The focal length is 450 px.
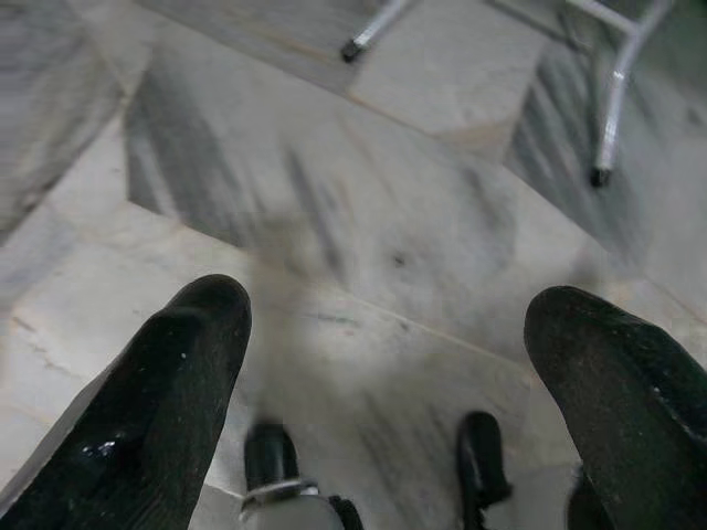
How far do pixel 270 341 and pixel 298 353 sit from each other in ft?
0.150

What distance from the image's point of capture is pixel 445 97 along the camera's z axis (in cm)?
81.5

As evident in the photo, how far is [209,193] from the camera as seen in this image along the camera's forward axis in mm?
699

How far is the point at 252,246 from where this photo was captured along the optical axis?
2.262ft

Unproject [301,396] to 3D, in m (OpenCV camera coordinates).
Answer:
(-0.085, 0.191, 0.649)

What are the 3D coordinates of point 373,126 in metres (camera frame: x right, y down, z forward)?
(0.025, -0.240, 0.775)

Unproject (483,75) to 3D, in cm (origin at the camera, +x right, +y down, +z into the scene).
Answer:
(23.2, -35.6, 83.8)

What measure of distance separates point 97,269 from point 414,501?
0.569 metres

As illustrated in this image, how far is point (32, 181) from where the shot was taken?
662mm

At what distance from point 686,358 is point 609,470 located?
0.072 ft

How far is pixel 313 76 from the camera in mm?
789

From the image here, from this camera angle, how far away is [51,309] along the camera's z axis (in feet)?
2.058

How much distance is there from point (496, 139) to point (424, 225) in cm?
22.5

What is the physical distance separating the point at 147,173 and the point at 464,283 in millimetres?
529

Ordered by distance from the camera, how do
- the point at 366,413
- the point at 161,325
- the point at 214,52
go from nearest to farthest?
1. the point at 161,325
2. the point at 366,413
3. the point at 214,52

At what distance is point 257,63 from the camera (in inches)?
31.05

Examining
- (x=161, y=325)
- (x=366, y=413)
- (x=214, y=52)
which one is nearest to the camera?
(x=161, y=325)

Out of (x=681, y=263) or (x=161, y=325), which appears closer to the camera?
(x=161, y=325)

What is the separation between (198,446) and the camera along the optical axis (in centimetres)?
7.3

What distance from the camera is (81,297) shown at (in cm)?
63.7

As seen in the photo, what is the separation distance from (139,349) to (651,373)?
0.244 feet

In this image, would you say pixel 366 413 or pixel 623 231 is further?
pixel 623 231

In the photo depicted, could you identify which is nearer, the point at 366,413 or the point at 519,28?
the point at 366,413
